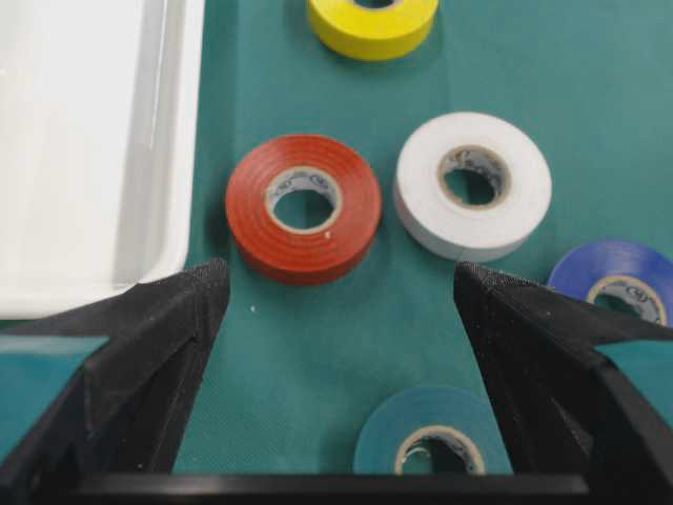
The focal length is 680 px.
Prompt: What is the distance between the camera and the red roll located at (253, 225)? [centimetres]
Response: Approximately 31.8 cm.

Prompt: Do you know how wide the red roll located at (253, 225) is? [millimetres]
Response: Approximately 74 mm.

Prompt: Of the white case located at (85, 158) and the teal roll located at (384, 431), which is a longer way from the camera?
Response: The white case.

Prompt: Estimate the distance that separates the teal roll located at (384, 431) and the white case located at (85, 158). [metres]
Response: Approximately 0.201 m.

